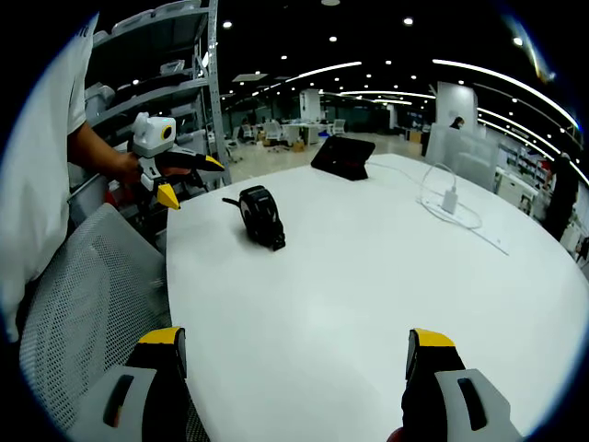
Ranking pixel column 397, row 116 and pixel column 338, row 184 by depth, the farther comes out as pixel column 397, row 116.
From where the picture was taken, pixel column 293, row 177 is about 0.594 metres away.
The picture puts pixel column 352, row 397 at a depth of 0.126 metres.
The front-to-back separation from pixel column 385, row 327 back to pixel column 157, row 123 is 0.034 metres.
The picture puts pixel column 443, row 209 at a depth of 0.400 metres.
